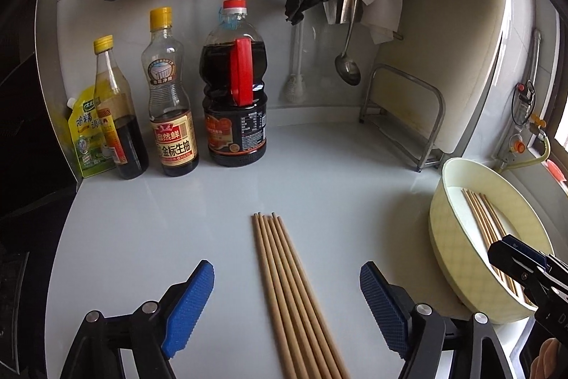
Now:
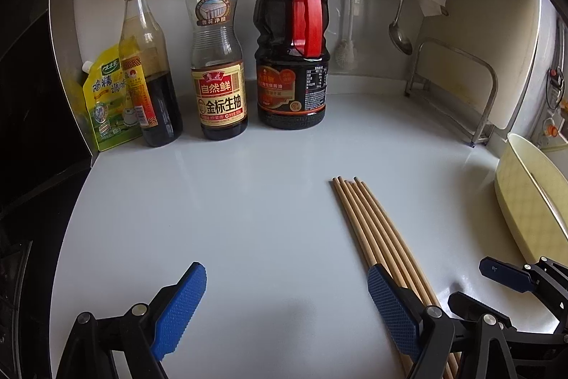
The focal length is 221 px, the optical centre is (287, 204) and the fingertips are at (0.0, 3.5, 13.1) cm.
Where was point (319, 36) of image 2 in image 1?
[250, 87]
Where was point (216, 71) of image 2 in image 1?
[167, 123]
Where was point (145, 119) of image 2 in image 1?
[117, 158]
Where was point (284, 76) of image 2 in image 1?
[222, 123]
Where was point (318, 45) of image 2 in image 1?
[250, 94]
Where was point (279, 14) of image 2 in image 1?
[218, 67]
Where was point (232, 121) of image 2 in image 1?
[183, 161]
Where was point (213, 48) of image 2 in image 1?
[165, 102]
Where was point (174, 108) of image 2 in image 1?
[140, 145]
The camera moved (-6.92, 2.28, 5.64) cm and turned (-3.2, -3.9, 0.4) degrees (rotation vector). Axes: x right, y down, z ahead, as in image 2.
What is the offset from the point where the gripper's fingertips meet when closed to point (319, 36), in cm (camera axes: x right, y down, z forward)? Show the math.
Match in image 1: (250, 87)
Lens distortion: too large to triangulate
Estimated depth ≈ 19.9 cm
Right of the camera ≈ 3.7 cm
Down from the camera ≈ -19.3 cm
Offset = (right, down, depth) − fingertips = (3.7, -19.3, 19.9) − (0.0, 3.5, 13.1) = (3.7, -22.8, 6.8) cm
Is that point where the fingertips would close? no
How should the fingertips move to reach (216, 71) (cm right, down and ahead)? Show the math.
Match in image 1: (167, 123)
Lens distortion: too large to triangulate
Estimated depth ≈ 20.4 cm
Right of the camera ≈ -7.9 cm
Down from the camera ≈ -14.8 cm
Offset = (right, down, depth) − fingertips = (-7.9, -14.8, 20.4) − (0.0, 3.5, 13.1) = (-7.9, -18.3, 7.3) cm
Is that point where the fingertips would close? no
